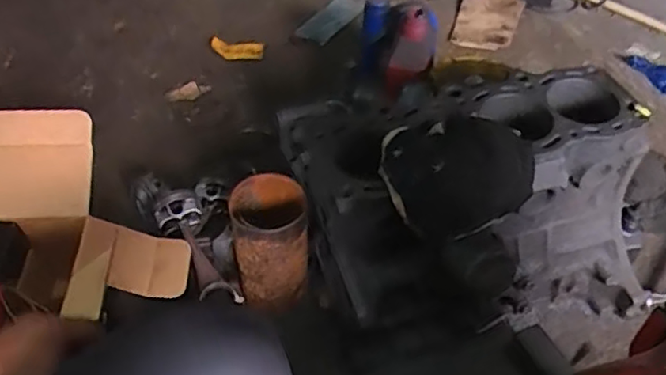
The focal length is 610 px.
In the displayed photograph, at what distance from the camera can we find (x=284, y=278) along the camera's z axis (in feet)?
2.652

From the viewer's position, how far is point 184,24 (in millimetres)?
1263

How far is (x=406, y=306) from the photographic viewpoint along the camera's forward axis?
767mm

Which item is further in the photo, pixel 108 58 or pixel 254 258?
pixel 108 58

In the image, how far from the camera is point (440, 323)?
857 mm

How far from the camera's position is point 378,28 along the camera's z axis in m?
1.047

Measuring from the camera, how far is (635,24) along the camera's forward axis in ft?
4.365

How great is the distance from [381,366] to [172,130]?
1.948 feet

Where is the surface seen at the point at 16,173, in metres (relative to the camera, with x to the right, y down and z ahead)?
(-0.427, -0.018, 0.806)

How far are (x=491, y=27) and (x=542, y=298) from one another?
66.8cm

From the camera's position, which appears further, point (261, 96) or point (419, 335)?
point (261, 96)

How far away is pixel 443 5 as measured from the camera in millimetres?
1381

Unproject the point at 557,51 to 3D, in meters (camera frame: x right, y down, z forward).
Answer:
(0.445, -0.268, 1.260)

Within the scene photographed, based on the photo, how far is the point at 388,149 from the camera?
2.277 ft

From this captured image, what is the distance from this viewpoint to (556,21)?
1308mm

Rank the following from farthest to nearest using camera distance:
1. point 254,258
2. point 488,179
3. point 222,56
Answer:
point 222,56, point 254,258, point 488,179

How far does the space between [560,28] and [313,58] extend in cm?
50.9

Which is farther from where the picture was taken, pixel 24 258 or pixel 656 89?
pixel 656 89

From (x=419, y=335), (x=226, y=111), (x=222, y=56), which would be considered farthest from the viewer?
(x=222, y=56)

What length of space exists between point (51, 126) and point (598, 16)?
1.099m

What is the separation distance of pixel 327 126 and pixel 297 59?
24.58 inches

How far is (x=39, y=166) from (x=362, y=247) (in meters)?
0.452

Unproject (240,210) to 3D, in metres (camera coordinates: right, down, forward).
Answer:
(-0.121, 0.030, 0.789)
